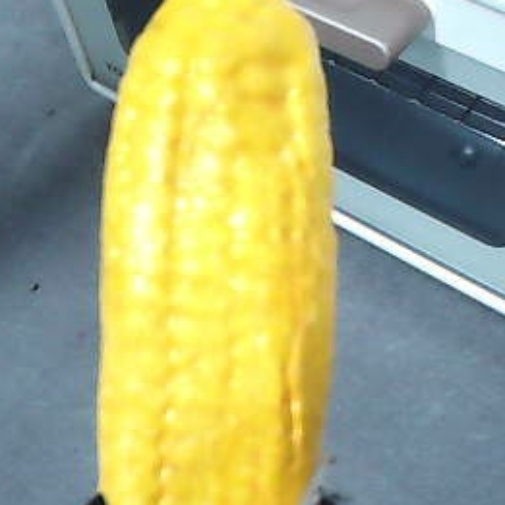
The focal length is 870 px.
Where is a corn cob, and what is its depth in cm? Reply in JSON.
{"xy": [217, 374], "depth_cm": 11.2}
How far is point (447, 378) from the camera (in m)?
0.436
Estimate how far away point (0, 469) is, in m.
0.444
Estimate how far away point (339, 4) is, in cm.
29.2
